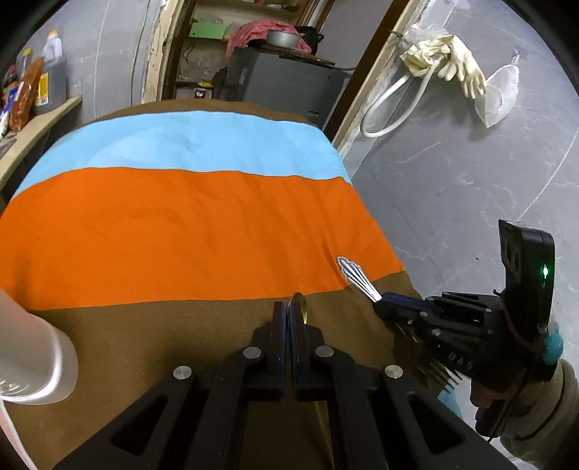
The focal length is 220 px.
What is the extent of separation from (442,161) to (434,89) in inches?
10.78

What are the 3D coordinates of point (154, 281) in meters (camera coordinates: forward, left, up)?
(0.141, 0.096, -0.021)

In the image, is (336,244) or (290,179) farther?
(290,179)

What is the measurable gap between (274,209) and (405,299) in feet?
0.51

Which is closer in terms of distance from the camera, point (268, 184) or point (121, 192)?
point (121, 192)

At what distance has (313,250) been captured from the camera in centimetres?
21.6

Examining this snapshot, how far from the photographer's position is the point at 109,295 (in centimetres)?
12.0

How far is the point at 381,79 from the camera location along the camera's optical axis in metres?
0.56

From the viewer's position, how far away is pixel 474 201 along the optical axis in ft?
1.50

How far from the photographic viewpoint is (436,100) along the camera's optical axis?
1.588 ft

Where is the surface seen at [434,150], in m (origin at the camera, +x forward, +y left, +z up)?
(0.550, -0.482, 0.329)

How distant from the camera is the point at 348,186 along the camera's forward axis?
307 mm

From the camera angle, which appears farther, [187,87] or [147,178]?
[187,87]

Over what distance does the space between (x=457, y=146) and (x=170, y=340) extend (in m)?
0.79

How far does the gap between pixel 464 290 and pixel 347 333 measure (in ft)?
1.95

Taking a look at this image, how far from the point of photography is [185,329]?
130mm

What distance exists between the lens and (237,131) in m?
0.28

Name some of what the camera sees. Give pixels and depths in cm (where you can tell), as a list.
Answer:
- fork (354, 276): 20.5 cm
- grey cabinet (286, 87): 82.6 cm
- white cylindrical holder (32, 361)
- white hose (414, 103): 52.3 cm
- striped cloth (181, 224): 17.6 cm
- gold spoon (298, 297)
